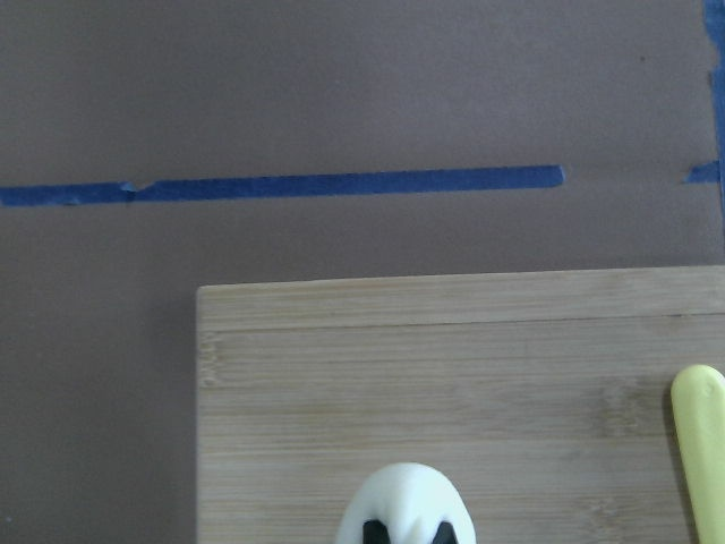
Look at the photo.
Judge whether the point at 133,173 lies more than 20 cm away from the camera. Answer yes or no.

Yes.

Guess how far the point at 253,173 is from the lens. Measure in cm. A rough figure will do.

About 24 cm from the camera.

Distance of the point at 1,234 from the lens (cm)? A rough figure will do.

The depth is 25 cm.

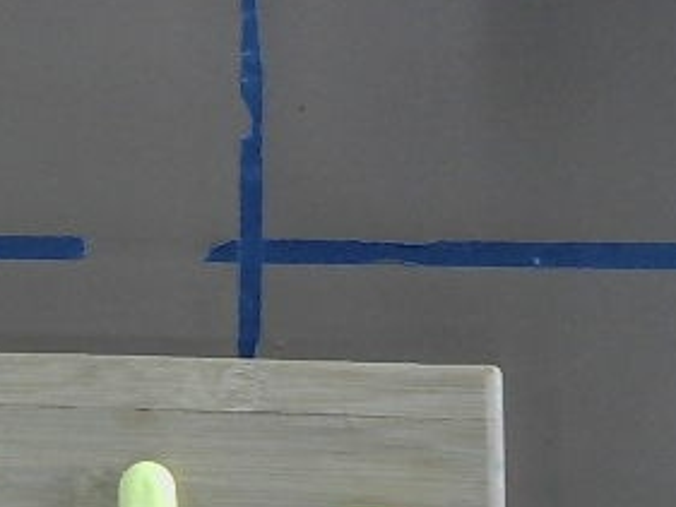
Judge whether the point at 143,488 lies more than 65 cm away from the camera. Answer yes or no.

No.

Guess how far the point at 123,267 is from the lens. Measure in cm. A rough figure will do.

About 46 cm from the camera.

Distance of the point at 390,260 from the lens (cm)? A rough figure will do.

The depth is 44 cm.

